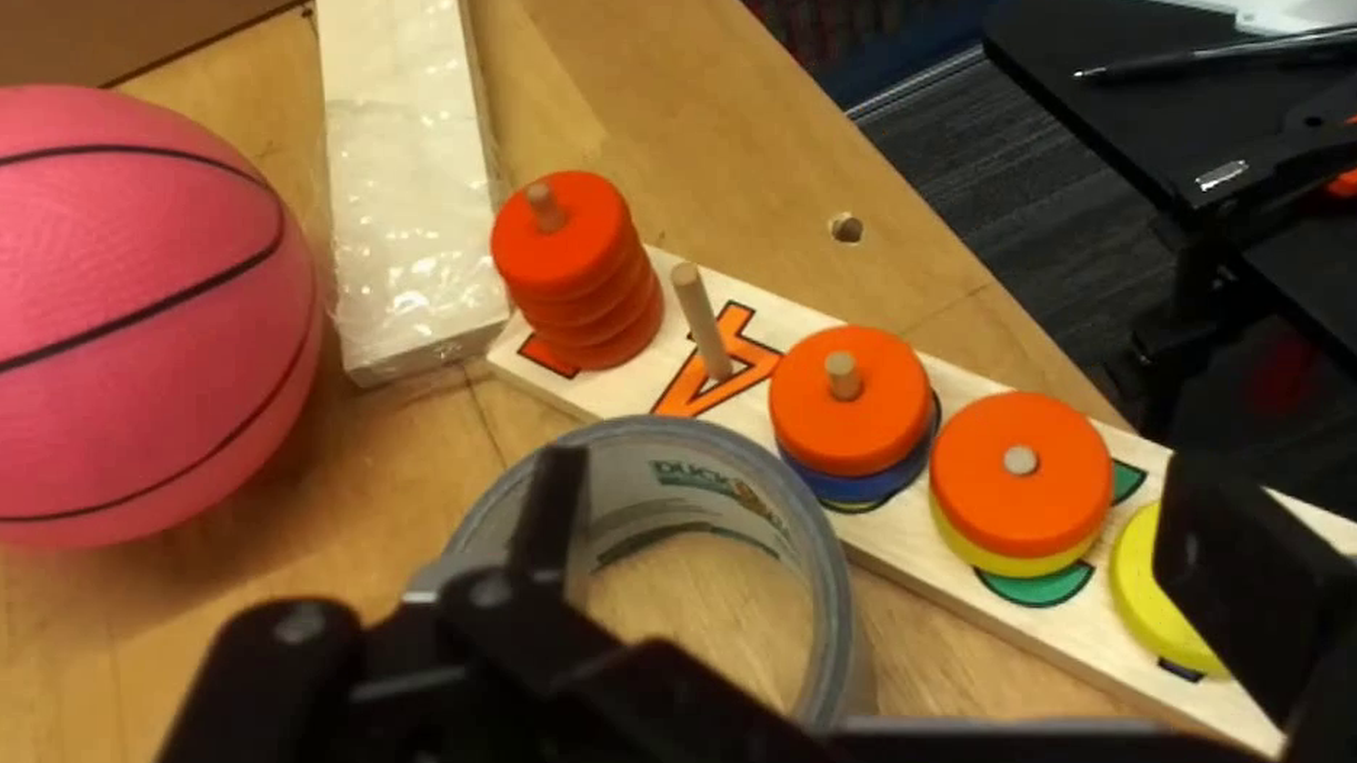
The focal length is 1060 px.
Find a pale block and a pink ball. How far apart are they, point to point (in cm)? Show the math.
Pale block: at (398, 141), depth ≈ 34.6 cm
Pink ball: at (58, 315), depth ≈ 22.3 cm
Difference across the image ≈ 7.1 cm
Depth difference = 34.6 − 22.3 = 12.3 cm
Total distance = √(difference across the image² + depth difference²) = √(7.1² + 12.3²) = 14.2 cm
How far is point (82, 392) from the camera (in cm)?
22.7
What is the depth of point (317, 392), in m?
0.330
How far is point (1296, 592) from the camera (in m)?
0.127
